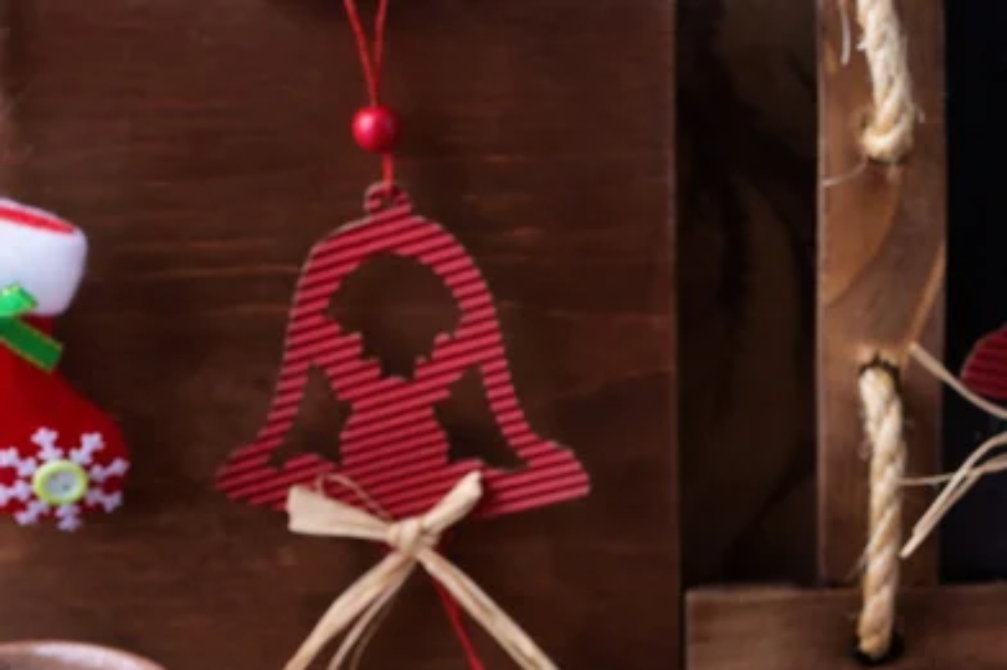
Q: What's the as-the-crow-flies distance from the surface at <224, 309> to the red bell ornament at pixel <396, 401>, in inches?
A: Roughly 1.6 inches.
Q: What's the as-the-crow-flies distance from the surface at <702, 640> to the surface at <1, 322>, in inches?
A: Roughly 6.2 inches.
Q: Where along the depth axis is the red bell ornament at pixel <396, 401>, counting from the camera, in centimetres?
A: Roughly 80.4 centimetres from the viewpoint.
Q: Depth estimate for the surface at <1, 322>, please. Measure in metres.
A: I'd say 0.776 metres.
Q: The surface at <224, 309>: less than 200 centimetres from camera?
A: yes
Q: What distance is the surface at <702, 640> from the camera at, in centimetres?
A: Roughly 82.1 centimetres.
